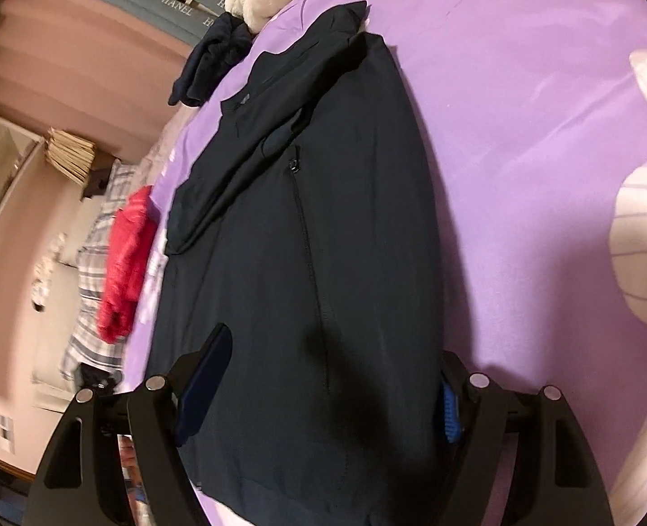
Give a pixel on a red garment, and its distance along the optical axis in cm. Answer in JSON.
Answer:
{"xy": [127, 253], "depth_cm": 74.8}

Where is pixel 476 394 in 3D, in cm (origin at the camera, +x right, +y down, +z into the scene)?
(4.6, 4.0, 6.7)

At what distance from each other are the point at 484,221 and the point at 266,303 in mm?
148

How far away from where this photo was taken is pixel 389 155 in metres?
0.145

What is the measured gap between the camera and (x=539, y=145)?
89 millimetres

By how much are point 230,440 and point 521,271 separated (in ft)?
0.699

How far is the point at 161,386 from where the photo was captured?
68mm

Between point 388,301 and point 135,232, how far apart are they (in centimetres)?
92.9

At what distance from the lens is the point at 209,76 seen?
534 millimetres

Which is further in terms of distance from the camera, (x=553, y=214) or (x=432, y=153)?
(x=432, y=153)

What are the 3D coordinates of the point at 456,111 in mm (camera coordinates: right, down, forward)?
(77, -86, 128)

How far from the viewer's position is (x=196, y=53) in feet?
1.576

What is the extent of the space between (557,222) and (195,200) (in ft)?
1.542

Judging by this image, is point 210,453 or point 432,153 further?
point 210,453

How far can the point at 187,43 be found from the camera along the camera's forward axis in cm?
88.4

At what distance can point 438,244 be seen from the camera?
4.36 inches

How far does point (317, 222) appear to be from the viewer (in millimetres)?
179

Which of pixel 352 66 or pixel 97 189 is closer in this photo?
pixel 352 66
